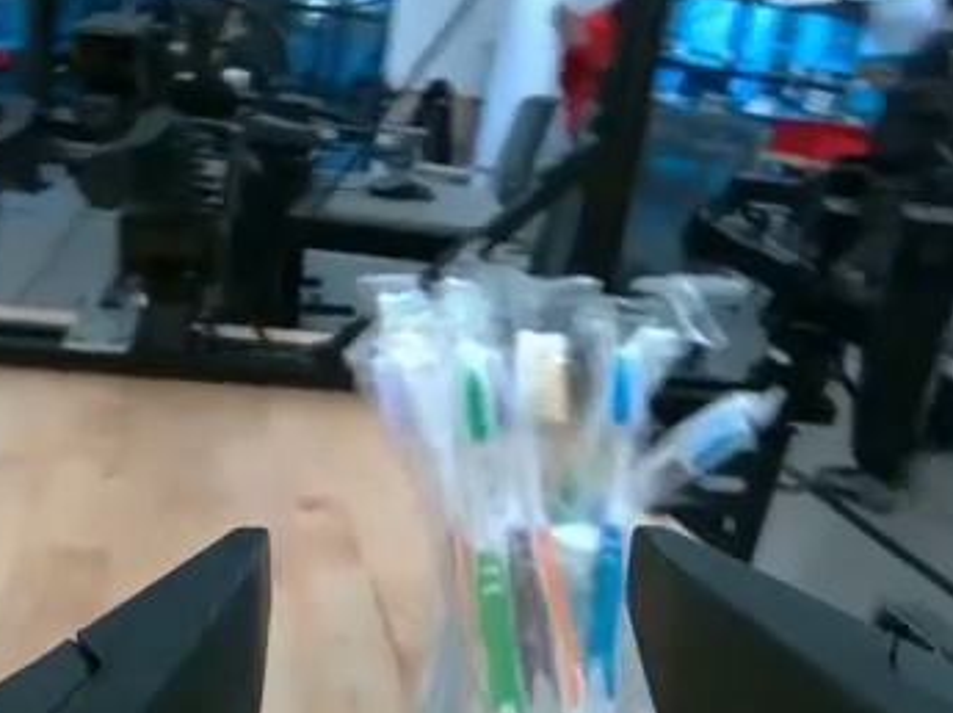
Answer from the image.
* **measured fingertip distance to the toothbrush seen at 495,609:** 0.193 m
